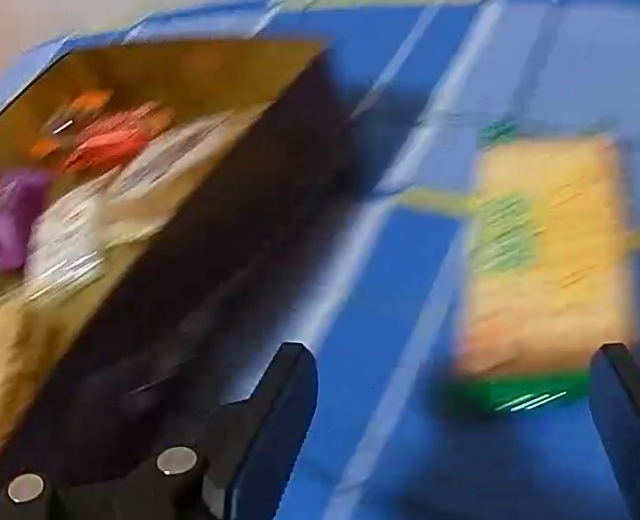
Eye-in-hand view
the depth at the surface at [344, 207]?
About 218 millimetres.

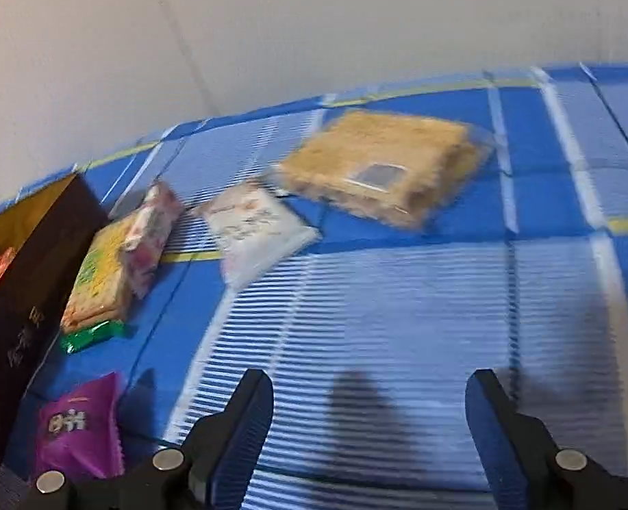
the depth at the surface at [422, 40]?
About 321 millimetres.

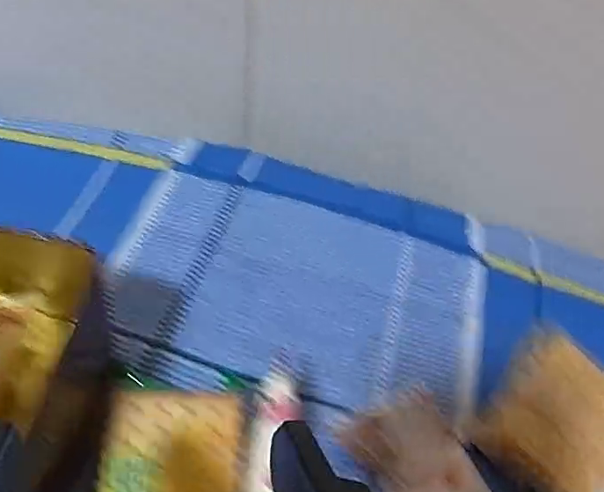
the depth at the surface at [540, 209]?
About 333 millimetres.

